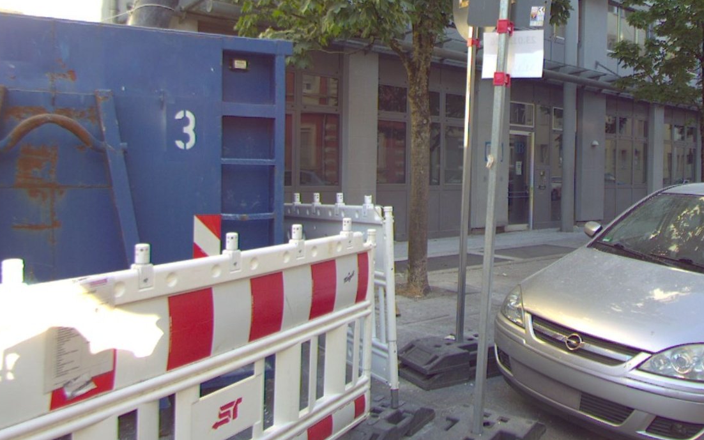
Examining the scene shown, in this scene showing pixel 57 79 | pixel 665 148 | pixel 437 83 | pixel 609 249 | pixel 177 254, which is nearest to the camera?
pixel 57 79

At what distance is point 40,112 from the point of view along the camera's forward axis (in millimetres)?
3252

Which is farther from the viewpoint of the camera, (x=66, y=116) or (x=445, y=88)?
(x=445, y=88)

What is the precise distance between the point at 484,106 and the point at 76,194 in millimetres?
11051

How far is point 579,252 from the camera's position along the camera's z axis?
165 inches

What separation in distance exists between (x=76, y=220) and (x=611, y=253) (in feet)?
10.4

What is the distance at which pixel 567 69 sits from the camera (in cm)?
1399

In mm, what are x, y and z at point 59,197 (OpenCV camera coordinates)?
(-1448, -116, 3356)

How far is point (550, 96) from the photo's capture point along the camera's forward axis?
49.1 ft

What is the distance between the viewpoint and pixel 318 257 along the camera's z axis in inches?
391

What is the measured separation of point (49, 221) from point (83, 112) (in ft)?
1.79

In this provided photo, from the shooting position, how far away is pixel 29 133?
128 inches

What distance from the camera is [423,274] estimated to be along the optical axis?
8283 mm

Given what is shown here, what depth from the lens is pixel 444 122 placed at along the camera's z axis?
12859 mm

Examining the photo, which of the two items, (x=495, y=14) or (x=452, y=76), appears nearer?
(x=495, y=14)

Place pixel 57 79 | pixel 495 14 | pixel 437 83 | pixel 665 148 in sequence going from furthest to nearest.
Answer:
pixel 665 148, pixel 437 83, pixel 57 79, pixel 495 14

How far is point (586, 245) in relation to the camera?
14.1 feet

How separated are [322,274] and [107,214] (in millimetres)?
5002

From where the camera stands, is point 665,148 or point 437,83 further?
point 665,148

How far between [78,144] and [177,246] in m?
0.70

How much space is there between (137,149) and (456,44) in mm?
10624

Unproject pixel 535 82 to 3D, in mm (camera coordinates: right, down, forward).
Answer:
(4395, -3141, 14575)

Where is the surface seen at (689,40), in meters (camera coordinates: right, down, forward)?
(5.43, -2.76, 9.52)
